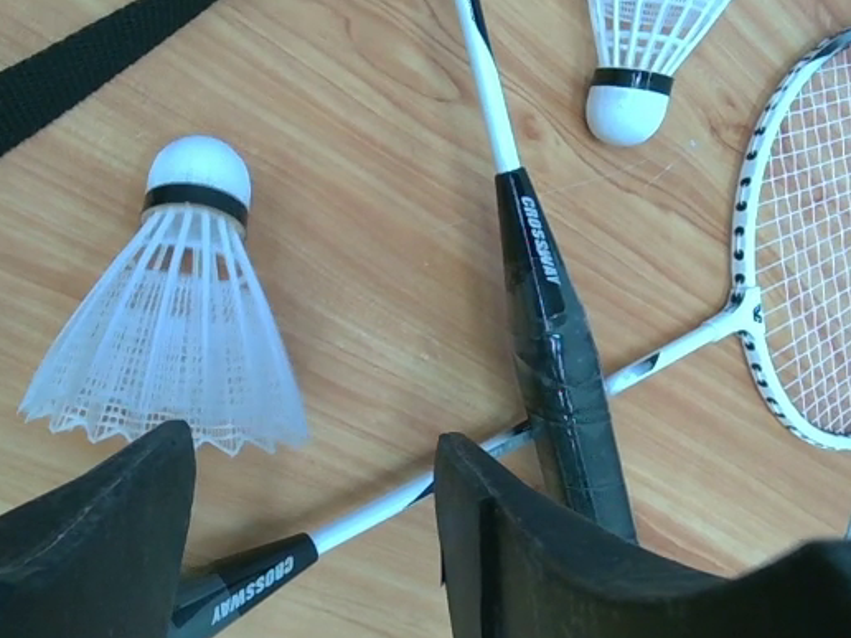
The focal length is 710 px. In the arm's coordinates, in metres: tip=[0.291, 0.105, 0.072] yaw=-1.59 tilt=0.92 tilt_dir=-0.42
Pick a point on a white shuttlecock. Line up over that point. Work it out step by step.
White shuttlecock: pixel (169, 351)
Going straight down, the gripper lands at: (242, 414)
Error right in the picture ≈ -0.019 m
Error up in the picture ≈ 0.017 m
Picture right, in the arm's axes = (cos(yaw), sin(yaw)) = (cos(-1.59), sin(-1.59)) = (-0.019, -1.000)
Picture up, in the arm's axes = (-sin(yaw), cos(yaw)) = (1.000, -0.019)
Move = error right * picture right + error up * picture up = -0.019 * (-0.019, -1.000) + 0.017 * (1.000, -0.019) = (0.017, 0.019) m
New position = tip + move = (0.291, 0.105) + (0.017, 0.019) = (0.308, 0.124) m
Length of the move = sqrt(0.017^2 + 0.019^2) = 0.025 m
Lined up already (within 0.02 m)? 0.025 >= 0.02, so no
